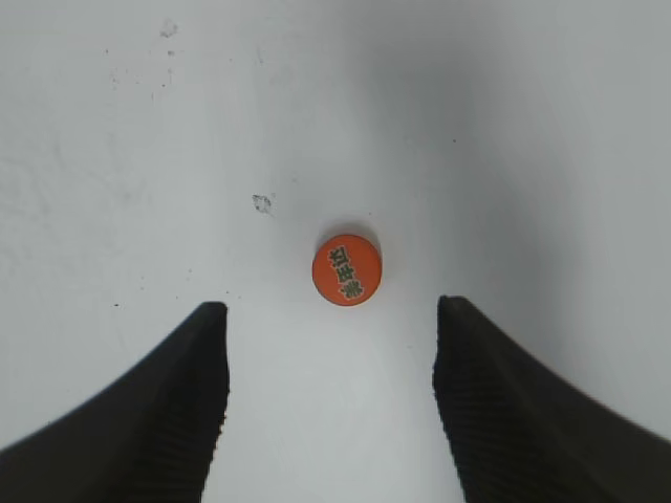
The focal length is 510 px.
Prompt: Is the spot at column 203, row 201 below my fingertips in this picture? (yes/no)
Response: No

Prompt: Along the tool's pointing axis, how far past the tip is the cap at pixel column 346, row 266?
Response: About 0.076 meters

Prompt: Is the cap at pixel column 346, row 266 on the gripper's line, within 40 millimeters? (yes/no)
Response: Yes

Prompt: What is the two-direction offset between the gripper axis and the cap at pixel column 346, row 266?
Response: Right by 0.007 meters; down by 0.021 meters

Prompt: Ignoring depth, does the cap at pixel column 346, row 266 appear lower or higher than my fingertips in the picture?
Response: Higher

